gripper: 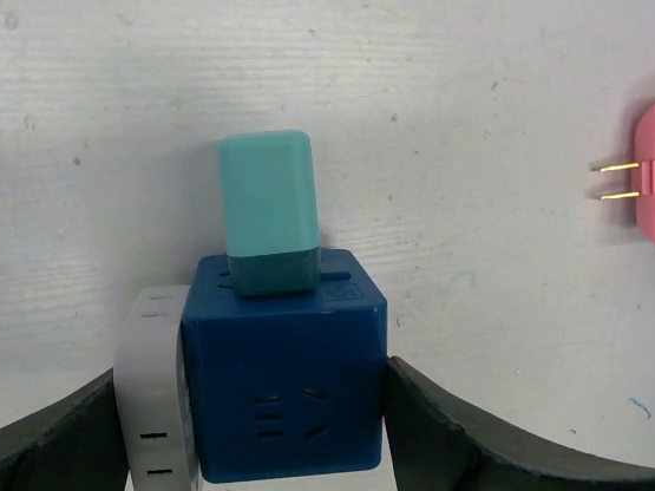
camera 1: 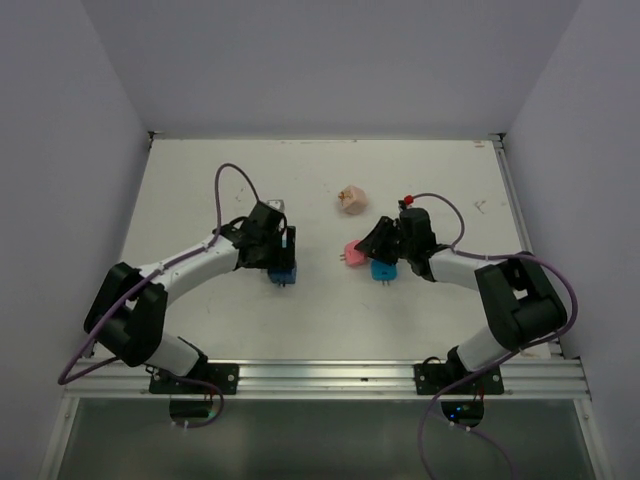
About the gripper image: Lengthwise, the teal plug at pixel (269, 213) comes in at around 45 mm.
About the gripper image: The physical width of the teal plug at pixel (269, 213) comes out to 26 mm.
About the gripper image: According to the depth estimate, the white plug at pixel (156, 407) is 120 mm from the camera.
